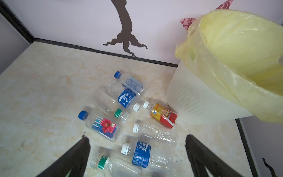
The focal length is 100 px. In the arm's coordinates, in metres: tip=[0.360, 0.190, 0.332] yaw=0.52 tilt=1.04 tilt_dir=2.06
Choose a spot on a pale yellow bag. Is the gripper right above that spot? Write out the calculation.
Pale yellow bag: at (230, 46)
Going straight down, the gripper lands at: (133, 149)
Error right in the image ≈ 0.332 m
Error up in the image ≈ 0.276 m
Image right, in the arm's axes = (cos(yaw), sin(yaw)) = (cos(0.52), sin(0.52)) = (0.868, 0.497)
Image up, in the arm's axes = (-sin(yaw), cos(yaw)) = (-0.497, 0.868)
Move = error right · image right + error up · image up = 0.332 · (0.868, 0.497) + 0.276 · (-0.497, 0.868) = (0.151, 0.405) m
New position = tip + move = (0.360, 0.190) + (0.151, 0.405) = (0.511, 0.595) m
Distance to move = √(0.151² + 0.405²) = 0.432 m
Lined up (within 0.02 m)? 0.432 ≥ 0.02, so no
